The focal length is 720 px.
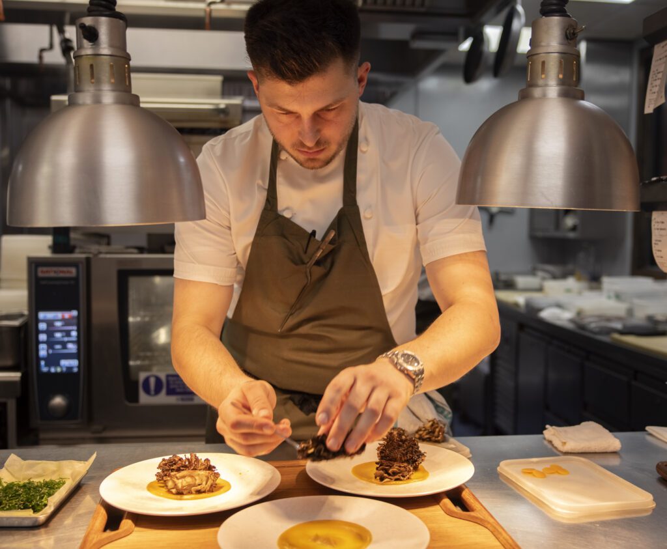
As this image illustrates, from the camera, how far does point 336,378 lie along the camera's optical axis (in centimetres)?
121

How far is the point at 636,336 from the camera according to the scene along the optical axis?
11.1 feet

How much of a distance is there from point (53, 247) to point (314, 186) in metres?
1.41

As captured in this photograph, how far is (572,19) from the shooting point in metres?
1.18

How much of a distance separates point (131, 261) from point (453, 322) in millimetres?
1596

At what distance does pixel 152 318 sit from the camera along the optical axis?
2.84m

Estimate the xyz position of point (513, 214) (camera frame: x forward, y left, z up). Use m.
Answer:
(6.43, -1.61, 0.54)

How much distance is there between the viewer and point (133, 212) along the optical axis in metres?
1.07

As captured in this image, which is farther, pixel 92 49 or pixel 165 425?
pixel 165 425

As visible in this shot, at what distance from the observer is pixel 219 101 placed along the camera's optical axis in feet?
9.36

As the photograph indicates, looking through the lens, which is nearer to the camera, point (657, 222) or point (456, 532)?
point (456, 532)

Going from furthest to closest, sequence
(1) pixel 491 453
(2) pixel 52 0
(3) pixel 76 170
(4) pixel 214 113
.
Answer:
1. (4) pixel 214 113
2. (2) pixel 52 0
3. (1) pixel 491 453
4. (3) pixel 76 170

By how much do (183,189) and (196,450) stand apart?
67cm

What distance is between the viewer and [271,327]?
5.86 feet

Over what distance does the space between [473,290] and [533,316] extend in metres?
2.94

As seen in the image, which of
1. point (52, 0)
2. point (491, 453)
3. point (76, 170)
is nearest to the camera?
point (76, 170)

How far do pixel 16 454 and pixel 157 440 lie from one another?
1337 millimetres

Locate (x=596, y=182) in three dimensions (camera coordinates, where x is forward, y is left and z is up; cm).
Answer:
(116, -42, 15)

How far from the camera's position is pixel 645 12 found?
6.68 ft

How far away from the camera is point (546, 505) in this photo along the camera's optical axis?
1255 mm

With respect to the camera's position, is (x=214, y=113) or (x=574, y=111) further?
(x=214, y=113)

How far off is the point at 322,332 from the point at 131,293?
129 centimetres

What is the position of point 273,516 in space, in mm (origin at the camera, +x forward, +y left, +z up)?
(1161, 96, -390)
